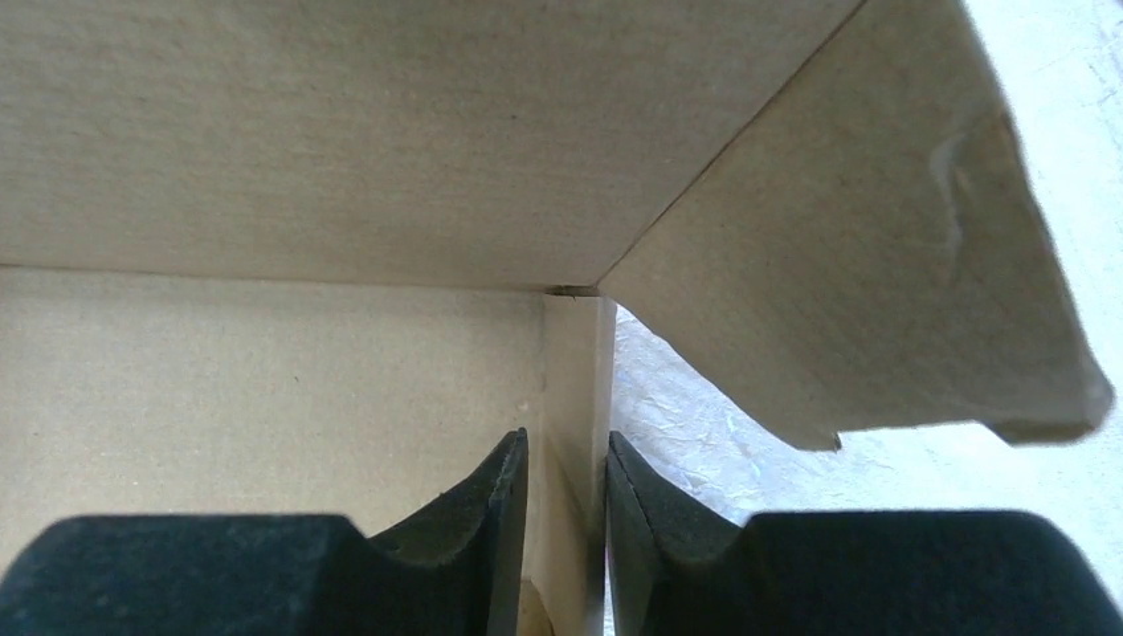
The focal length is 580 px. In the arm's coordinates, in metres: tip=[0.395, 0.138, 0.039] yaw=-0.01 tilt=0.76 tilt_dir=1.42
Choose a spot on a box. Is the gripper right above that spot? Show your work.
Box: at (735, 138)
Going straight down, the gripper lands at: (558, 458)
Offset right in the image ≈ 0.018 m
Offset up in the image ≈ 0.062 m
Image right, in the arm's axes = (cos(yaw), sin(yaw)) = (cos(-0.01), sin(-0.01)) = (1.000, -0.010)
Image up, in the arm's axes = (-sin(yaw), cos(yaw)) = (0.010, 1.000)
Move = offset right * image right + offset up * image up = 0.018 * (1.000, -0.010) + 0.062 * (0.010, 1.000) = (0.019, 0.062) m
Goal = tip + move = (0.395, 0.138) + (0.019, 0.062) = (0.414, 0.200) m
Distance to move = sqrt(0.019^2 + 0.062^2) = 0.065 m
Lined up (within 0.02 m)? 0.065 >= 0.02, so no
